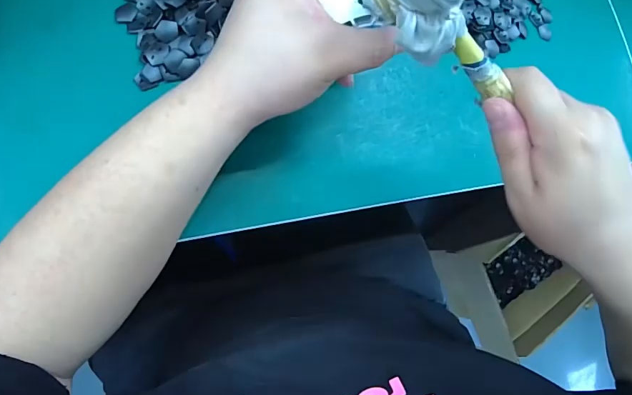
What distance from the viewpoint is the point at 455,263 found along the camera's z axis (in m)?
0.880

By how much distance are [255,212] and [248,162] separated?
0.037 metres

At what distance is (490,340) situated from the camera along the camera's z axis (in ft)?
2.726

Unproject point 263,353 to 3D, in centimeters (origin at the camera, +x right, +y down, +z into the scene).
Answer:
(-3.9, 11.6, 31.0)

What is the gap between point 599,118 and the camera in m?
0.192

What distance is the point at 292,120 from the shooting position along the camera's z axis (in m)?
0.330

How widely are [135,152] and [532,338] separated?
944 mm

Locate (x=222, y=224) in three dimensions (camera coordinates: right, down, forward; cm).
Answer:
(-6.7, 1.9, 30.7)

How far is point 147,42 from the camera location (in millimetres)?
302

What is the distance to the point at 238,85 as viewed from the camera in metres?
0.224

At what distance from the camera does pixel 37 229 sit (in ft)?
0.689

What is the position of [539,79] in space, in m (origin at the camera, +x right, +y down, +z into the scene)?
(0.116, -0.063, 0.201)

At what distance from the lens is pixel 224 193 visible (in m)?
0.312

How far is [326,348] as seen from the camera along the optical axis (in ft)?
1.002
